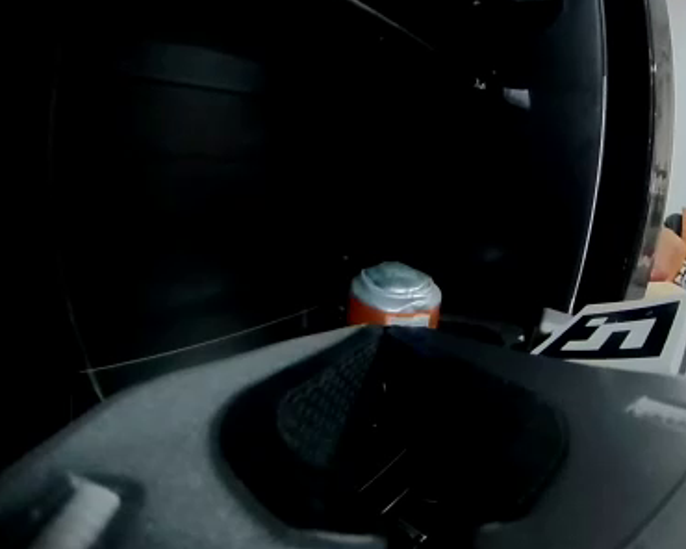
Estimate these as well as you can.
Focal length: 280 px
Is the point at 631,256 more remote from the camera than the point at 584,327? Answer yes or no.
Yes.
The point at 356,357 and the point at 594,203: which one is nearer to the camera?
point at 356,357
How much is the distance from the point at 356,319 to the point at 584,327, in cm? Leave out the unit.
14.1
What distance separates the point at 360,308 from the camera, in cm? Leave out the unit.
19.8
